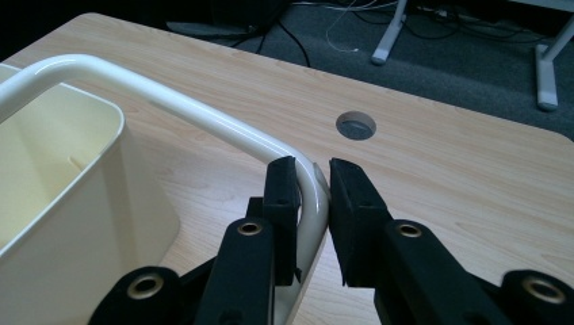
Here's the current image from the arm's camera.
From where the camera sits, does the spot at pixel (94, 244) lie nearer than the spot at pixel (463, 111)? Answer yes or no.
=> Yes.
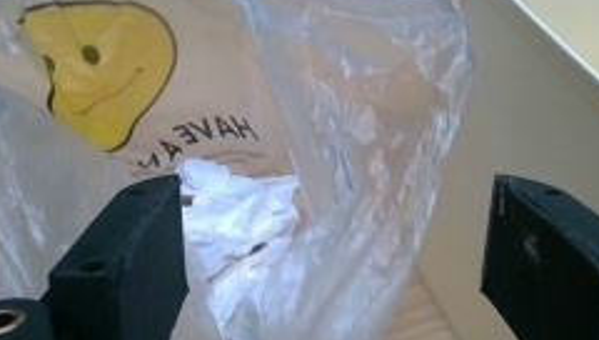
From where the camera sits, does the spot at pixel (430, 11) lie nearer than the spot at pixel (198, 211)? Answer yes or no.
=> Yes.
